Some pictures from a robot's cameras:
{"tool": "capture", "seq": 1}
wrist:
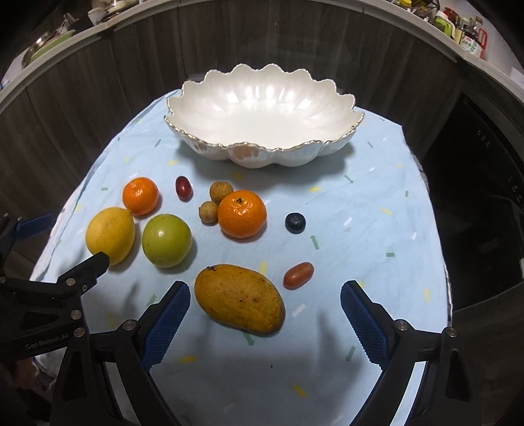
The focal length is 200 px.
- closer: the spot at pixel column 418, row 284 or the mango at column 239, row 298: mango at column 239, row 298
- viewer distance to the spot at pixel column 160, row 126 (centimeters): 29.5
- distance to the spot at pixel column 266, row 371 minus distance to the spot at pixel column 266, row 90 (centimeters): -19.0
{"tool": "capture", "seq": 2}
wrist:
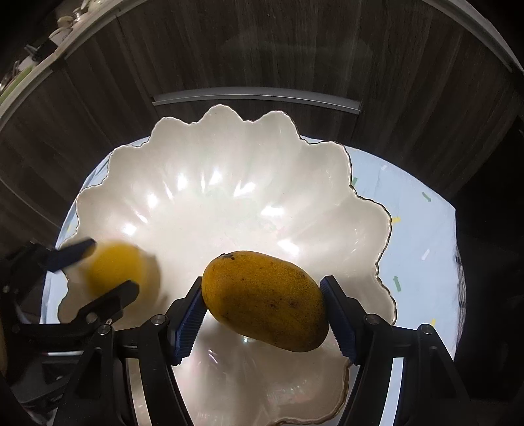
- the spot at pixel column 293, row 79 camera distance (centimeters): 35.9
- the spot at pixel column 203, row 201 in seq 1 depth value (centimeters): 22.2
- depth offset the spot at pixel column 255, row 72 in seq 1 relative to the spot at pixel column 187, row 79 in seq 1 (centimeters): -27.5
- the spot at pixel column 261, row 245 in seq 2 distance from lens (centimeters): 18.1
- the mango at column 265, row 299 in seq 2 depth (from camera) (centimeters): 9.1
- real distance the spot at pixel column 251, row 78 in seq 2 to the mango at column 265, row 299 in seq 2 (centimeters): 47.2
